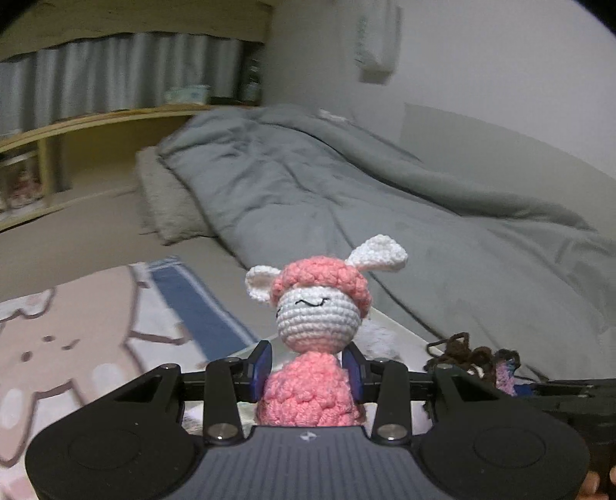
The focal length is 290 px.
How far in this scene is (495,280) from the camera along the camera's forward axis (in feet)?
1.080

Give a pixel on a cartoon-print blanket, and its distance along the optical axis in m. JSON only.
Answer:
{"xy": [77, 339], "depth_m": 0.320}

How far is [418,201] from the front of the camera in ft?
2.005

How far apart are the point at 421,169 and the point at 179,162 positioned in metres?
0.603

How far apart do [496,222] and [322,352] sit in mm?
576

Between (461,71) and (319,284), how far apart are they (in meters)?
0.874

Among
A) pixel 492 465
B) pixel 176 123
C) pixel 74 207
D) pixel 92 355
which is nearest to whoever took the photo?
pixel 492 465

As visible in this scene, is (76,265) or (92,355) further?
(76,265)

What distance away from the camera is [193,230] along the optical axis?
68.1 centimetres

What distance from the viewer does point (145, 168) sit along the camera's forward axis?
710 millimetres

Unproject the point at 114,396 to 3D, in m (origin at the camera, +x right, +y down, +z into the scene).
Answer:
(-0.059, 0.036, 0.068)

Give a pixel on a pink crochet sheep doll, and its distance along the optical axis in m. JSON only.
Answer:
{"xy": [314, 331], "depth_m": 0.128}

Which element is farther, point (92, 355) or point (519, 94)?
point (519, 94)

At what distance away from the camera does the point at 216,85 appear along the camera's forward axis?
112.4 cm

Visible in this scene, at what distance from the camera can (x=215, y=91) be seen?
1.137 meters

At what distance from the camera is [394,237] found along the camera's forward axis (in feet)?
1.394

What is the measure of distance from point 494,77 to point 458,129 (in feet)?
0.690

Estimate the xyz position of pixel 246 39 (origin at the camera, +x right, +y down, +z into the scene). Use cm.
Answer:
(-30.8, -122.1, 104.2)

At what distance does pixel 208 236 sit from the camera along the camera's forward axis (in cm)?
70.7
